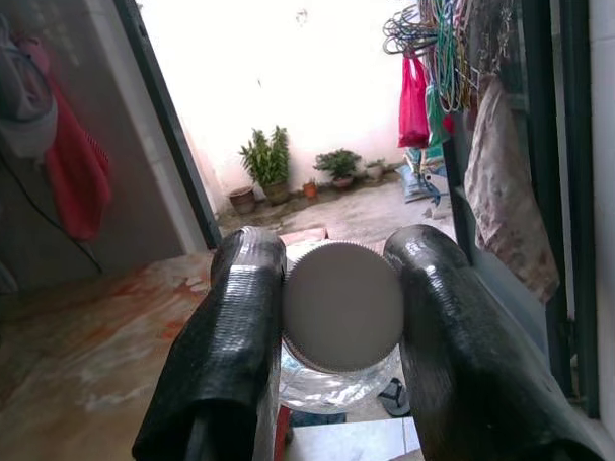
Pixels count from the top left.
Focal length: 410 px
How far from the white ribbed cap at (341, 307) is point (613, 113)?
About 88.7 centimeters.
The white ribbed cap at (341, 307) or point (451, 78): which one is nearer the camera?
The white ribbed cap at (341, 307).
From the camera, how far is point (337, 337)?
About 8.4 centimeters.
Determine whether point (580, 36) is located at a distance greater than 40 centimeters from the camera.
Yes.
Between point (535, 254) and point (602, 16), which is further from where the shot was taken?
Point (535, 254).
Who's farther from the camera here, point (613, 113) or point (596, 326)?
Point (596, 326).
